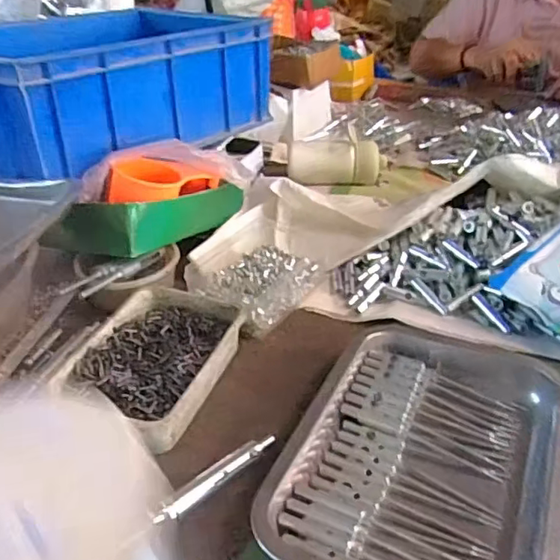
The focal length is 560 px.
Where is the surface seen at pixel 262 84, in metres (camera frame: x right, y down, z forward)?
(-0.025, -0.283, 0.807)

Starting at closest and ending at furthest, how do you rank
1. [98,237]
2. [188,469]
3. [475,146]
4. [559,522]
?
[559,522] → [188,469] → [98,237] → [475,146]

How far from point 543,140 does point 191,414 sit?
77.6 centimetres

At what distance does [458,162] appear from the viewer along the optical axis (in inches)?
36.23

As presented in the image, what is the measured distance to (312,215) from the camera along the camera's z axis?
72.6cm

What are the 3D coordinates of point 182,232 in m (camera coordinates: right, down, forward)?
(-0.124, -0.060, 0.709)

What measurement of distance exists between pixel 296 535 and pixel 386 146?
78.9cm

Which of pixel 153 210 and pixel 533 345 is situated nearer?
pixel 533 345

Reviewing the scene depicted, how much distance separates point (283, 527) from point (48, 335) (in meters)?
0.330

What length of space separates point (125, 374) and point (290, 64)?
2.259 ft

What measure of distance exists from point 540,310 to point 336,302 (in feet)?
0.675

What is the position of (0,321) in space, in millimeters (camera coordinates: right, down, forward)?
(-249, 37, 496)

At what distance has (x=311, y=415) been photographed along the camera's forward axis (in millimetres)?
441

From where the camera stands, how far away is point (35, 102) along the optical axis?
1.790ft

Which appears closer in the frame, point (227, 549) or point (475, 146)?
point (227, 549)

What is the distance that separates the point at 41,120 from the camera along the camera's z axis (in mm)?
558

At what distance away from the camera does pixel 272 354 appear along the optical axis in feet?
1.844

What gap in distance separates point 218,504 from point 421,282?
32.8cm

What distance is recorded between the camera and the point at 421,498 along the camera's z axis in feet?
1.349

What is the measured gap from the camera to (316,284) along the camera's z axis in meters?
0.649

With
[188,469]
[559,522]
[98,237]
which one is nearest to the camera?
[559,522]

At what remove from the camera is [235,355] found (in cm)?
55.6

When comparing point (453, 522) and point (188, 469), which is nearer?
point (453, 522)
